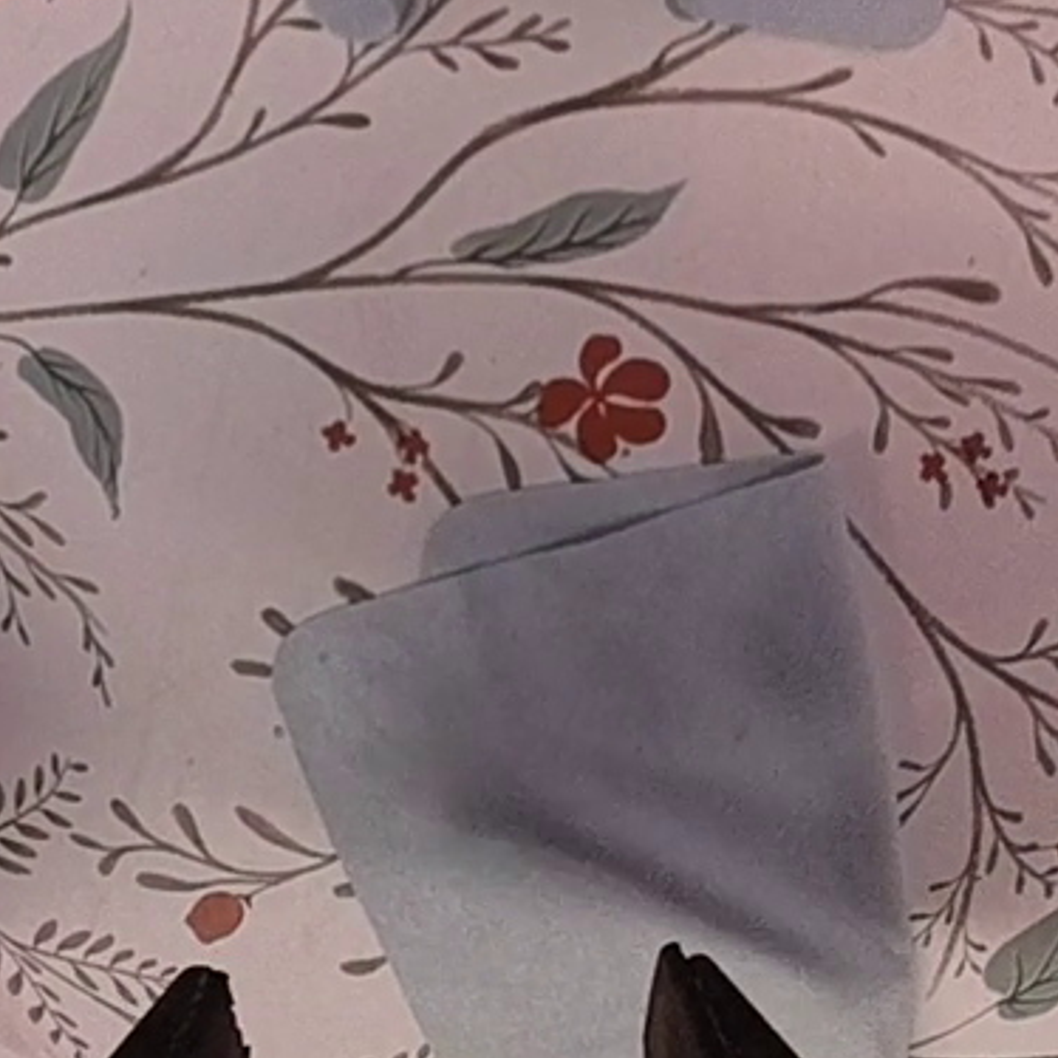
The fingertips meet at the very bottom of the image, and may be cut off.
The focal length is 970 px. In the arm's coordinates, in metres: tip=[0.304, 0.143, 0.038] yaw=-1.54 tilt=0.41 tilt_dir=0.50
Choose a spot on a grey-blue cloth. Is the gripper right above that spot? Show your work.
Grey-blue cloth: at (586, 748)
Spot straight below the gripper: (490, 876)
Error right in the picture ≈ 0.014 m
Error up in the picture ≈ 0.020 m
Picture right, in the arm's axes = (cos(yaw), sin(yaw)) = (cos(-1.54), sin(-1.54)) = (0.031, -1.000)
Picture up, in the arm's axes = (-sin(yaw), cos(yaw)) = (1.000, 0.031)
Move = error right × picture right + error up × picture up = 0.014 × (0.031, -1.000) + 0.020 × (1.000, 0.031) = (0.020, -0.013) m
Target = tip + move = (0.304, 0.143) + (0.020, -0.013) = (0.324, 0.130) m
Length of the move = √(0.020² + (-0.013)²) = 0.024 m
Lined up (within 0.02 m)? 0.024 ≥ 0.02, so no
